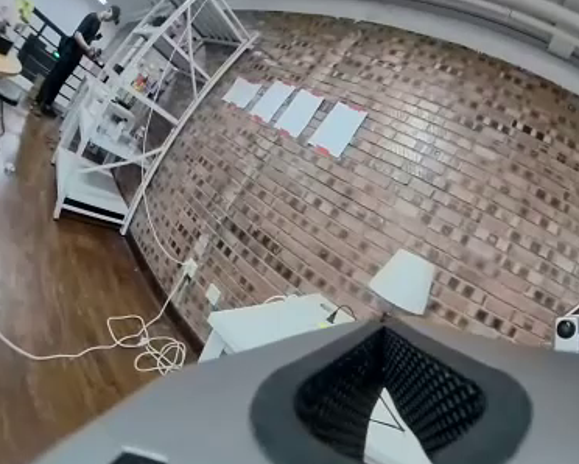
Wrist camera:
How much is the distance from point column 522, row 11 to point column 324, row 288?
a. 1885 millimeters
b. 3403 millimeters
a
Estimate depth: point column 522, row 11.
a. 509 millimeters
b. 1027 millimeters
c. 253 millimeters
a
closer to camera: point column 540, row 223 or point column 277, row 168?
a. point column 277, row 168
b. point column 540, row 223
b
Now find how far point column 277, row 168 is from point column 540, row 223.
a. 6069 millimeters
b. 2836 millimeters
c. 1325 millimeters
c
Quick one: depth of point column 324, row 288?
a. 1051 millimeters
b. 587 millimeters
a
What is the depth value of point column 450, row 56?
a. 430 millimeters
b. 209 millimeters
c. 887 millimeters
c
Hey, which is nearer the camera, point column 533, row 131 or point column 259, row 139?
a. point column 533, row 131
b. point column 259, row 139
a
